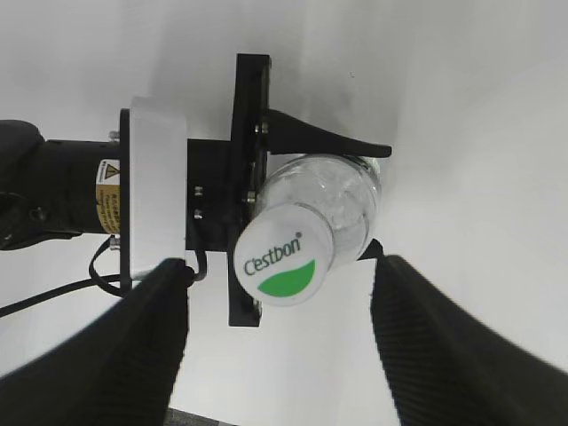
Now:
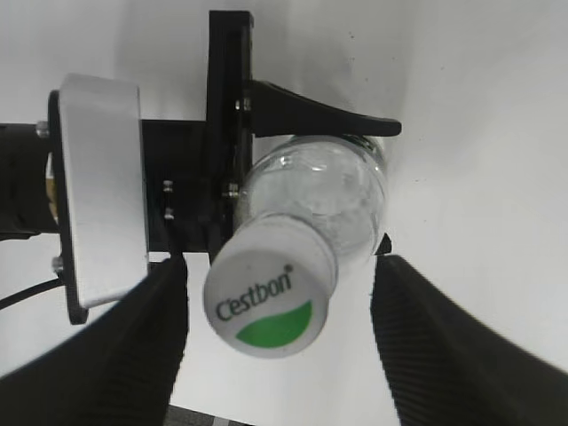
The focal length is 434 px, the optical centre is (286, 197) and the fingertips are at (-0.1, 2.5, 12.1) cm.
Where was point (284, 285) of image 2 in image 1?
[295, 248]
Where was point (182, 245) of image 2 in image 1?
[205, 244]
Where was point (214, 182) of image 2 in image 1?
[235, 190]
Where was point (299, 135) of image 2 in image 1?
[307, 153]
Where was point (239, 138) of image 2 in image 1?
[257, 155]
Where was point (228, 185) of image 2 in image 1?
[247, 193]
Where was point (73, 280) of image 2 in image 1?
[128, 255]
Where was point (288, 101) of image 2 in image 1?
[299, 127]
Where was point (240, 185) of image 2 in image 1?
[257, 192]
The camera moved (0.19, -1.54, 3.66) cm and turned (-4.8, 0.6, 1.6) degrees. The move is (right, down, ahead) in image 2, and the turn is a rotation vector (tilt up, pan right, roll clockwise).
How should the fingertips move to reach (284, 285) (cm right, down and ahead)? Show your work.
Same point in image 1: (295, 248)
Lens distortion: small
With the camera's turn undone = (295, 248) rotated by (4.8, -0.6, -1.6) degrees = (291, 211)
Disparity in y = 211 - 285 = -74 px
Pixels from centre = 211 - 197 = 14 px
Depth = (focal length · move down - pixels from centre · move ahead) / disparity = (434 · (-1.54) - 14 · 3.66) / (-74) = (-668.36 - 51.24) / (-74) = -719.6 / (-74) = 9.7 cm
Right of the camera = (x - centre x) · depth / focal length = (284 - 286) · 9.7 / 434 = 0.0 cm
Down from the camera = (y - centre y) · depth / focal length = (285 - 197) · 9.7 / 434 = 2.0 cm
From the fingertips = (right, down, depth) - fingertips = (0.0, 2.0, 9.7) - (-0.1, 2.5, 12.1) = (0.1, -0.5, -2.4) cm
Between the fingers? maybe
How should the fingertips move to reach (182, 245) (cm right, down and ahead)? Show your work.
Same point in image 1: (205, 244)
Lens distortion: small
With the camera's turn undone = (205, 244) rotated by (4.8, -0.6, -1.6) degrees = (202, 210)
Disparity in y = 210 - 245 = -35 px
Pixels from centre = 210 - 197 = 13 px
Depth = (focal length · move down - pixels from centre · move ahead) / disparity = (434 · (-1.54) - 13 · 3.66) / (-35) = (-668.36 - 47.58) / (-35) = -715.94 / (-35) = 20.5 cm
Right of the camera = (x - centre x) · depth / focal length = (182 - 286) · 20.5 / 434 = -4.9 cm
Down from the camera = (y - centre y) · depth / focal length = (245 - 197) · 20.5 / 434 = 2.3 cm
From the fingertips = (right, down, depth) - fingertips = (-4.9, 2.3, 20.5) - (-0.1, 2.5, 12.1) = (-4.8, -0.2, 8.4) cm
Between the fingers? no
